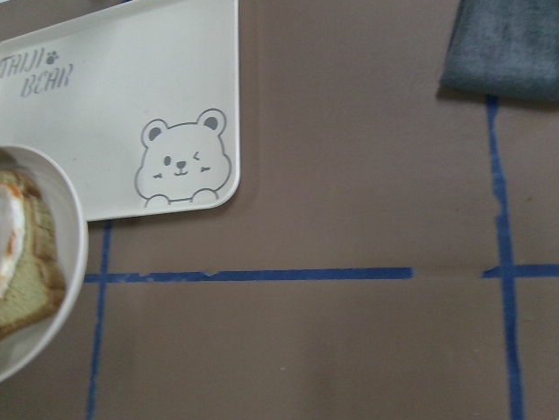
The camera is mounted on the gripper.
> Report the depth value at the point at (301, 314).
37.7 cm
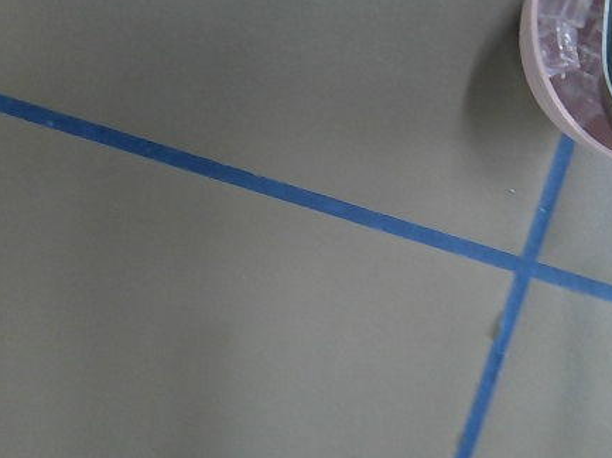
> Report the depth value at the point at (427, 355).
38.6 cm
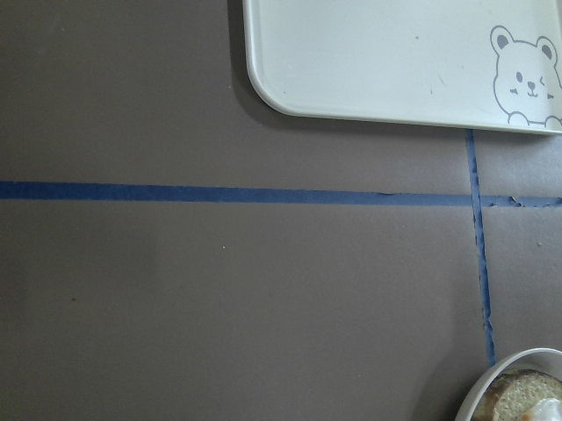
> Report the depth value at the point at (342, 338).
29.1 cm
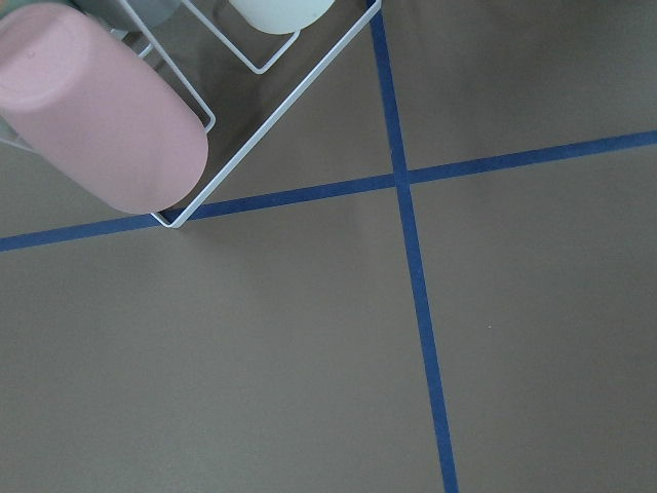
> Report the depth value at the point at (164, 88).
25.1 cm
